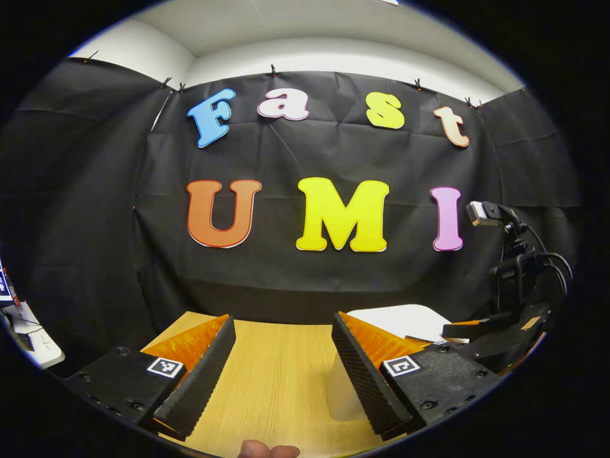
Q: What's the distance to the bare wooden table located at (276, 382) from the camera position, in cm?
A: Close to 35.1 centimeters.
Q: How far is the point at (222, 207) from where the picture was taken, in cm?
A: Maybe 68.4 centimeters.
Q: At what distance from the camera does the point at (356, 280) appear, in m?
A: Estimated at 0.704 meters.
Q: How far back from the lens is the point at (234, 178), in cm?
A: Roughly 68.8 centimeters from the viewpoint.
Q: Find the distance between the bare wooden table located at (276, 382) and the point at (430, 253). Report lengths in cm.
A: That's roughly 72.9 centimeters.
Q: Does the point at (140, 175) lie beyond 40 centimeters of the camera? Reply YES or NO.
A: YES
